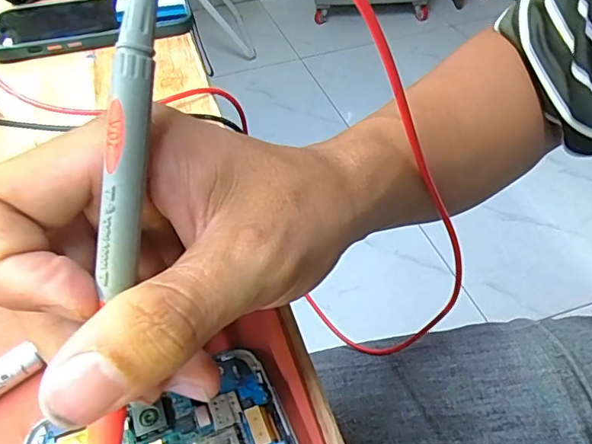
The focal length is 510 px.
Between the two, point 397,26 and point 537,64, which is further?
point 397,26

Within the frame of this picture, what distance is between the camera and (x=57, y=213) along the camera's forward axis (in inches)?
5.10

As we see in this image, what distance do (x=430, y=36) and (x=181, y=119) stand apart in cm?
212.5

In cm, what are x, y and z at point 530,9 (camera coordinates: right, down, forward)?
(13.4, -12.2, 29.7)

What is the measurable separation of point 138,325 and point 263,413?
0.063 metres

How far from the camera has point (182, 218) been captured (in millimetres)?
143

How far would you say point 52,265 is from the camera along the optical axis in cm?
12.3

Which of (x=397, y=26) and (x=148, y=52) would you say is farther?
(x=397, y=26)

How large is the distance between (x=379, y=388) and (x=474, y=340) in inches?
3.22

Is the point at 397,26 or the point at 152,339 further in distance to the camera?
the point at 397,26

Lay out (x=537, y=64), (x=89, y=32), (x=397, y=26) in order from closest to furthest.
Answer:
(x=537, y=64) < (x=89, y=32) < (x=397, y=26)

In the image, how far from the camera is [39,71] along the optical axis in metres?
0.373

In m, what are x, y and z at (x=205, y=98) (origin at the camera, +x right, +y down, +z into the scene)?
(-0.058, -0.078, 0.323)

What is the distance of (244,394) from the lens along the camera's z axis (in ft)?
0.548

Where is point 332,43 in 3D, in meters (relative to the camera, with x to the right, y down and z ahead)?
(0.139, -0.683, 1.966)

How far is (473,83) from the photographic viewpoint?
0.948 ft

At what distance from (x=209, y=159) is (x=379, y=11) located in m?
2.082

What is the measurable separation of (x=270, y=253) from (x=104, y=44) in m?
0.311

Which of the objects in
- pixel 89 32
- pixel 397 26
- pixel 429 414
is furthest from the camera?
pixel 397 26

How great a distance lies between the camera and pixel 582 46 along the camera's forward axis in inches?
10.64

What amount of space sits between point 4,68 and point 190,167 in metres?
0.315

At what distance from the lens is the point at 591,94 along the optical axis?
0.284m

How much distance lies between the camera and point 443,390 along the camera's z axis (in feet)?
1.128
